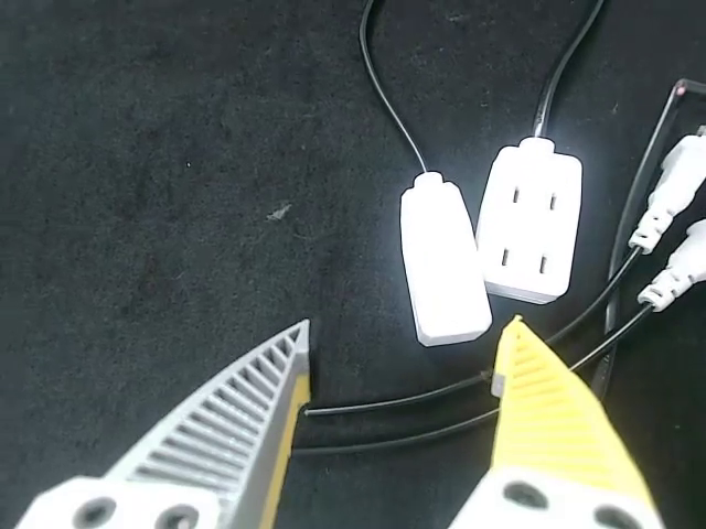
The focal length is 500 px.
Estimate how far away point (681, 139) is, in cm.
17.9
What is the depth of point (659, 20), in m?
0.191
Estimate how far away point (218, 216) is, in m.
0.183
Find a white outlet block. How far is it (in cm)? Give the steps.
Location: (531, 208)
Opposite edges: (517, 298), (540, 137)
Size in the image = sqrt((540 - 517)^2 + (298 - 137)^2) = 163 px
Physical size: about 5.6 cm
Distance = focal length * physical size / size in the image = 500 * 5.6 / 163 = 17.2 cm
